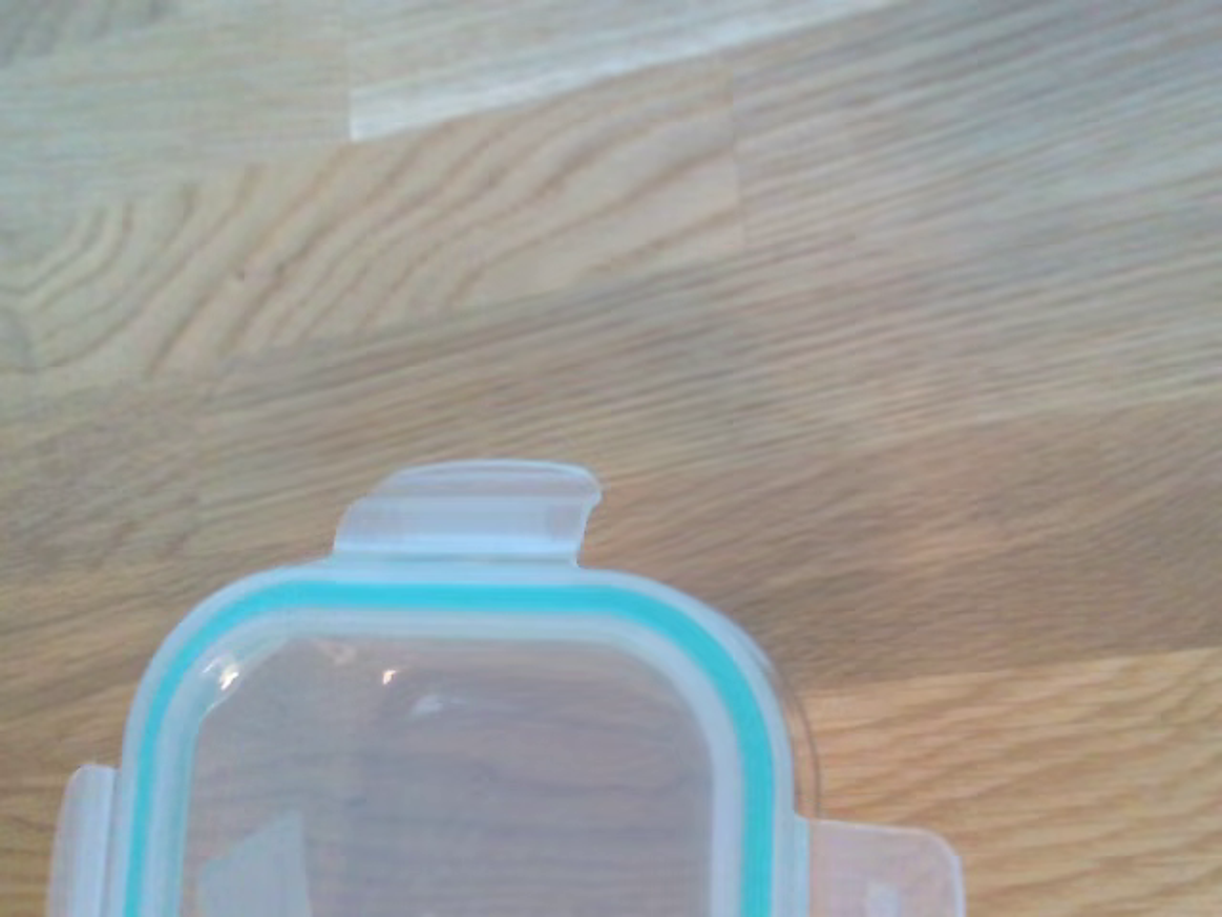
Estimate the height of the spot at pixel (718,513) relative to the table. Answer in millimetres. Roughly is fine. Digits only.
0
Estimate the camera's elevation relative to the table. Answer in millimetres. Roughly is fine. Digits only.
255
